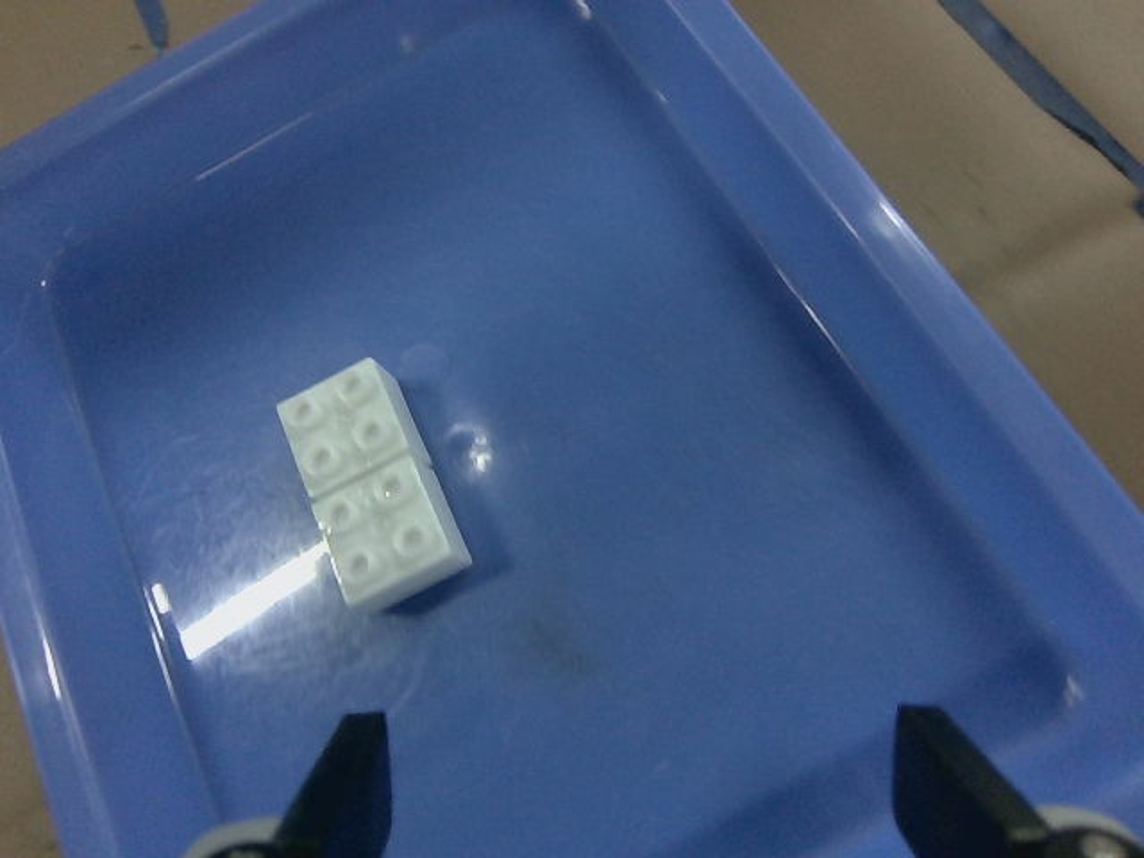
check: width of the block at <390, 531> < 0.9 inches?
no
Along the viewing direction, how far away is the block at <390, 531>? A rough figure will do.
22 centimeters.
